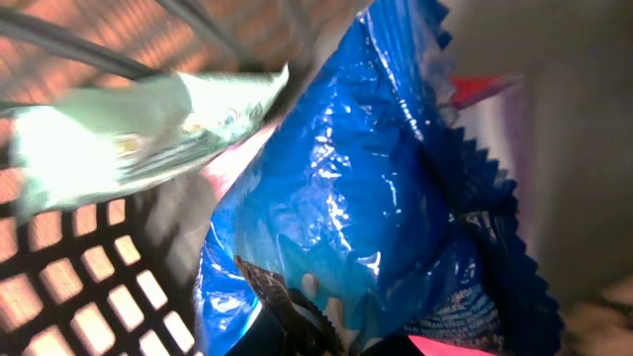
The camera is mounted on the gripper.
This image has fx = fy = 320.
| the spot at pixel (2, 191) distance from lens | 15.0 centimetres |
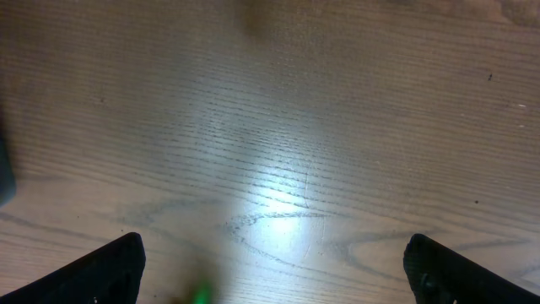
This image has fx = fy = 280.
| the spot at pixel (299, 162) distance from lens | 24.0 centimetres |
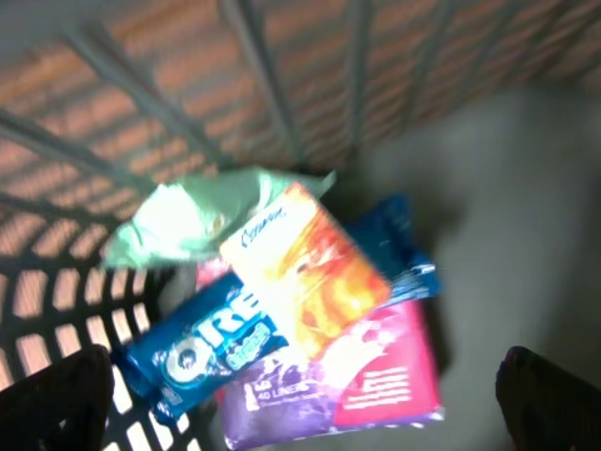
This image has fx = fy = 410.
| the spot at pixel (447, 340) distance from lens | 28.9 centimetres |
